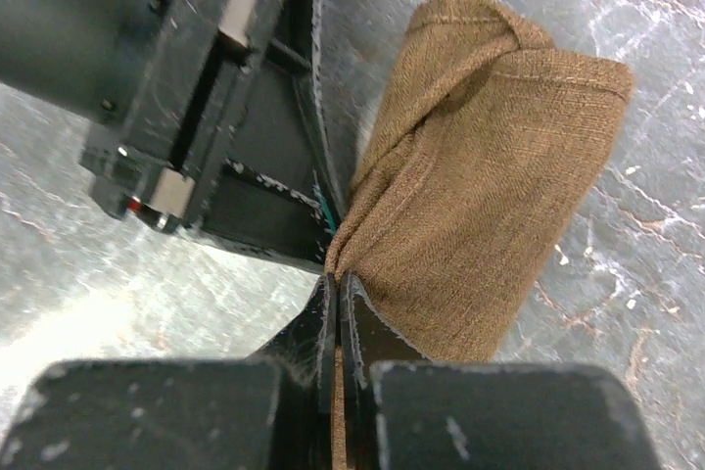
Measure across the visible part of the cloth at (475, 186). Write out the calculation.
Real size ~ 7.8 cm
Opposite edges: (372, 136), (563, 229)
Apparent size = sqrt((563 - 372)**2 + (229 - 136)**2) = 212 px
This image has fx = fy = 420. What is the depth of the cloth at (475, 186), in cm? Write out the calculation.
Distance = focal length * real size / apparent size = 420 * 7.8 / 212 = 15.5 cm
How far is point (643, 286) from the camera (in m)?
0.169
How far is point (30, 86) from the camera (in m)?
0.097
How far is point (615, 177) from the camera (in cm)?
16.7
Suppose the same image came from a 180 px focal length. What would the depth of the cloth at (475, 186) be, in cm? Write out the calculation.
Distance = focal length * real size / apparent size = 180 * 7.8 / 212 = 6.6 cm
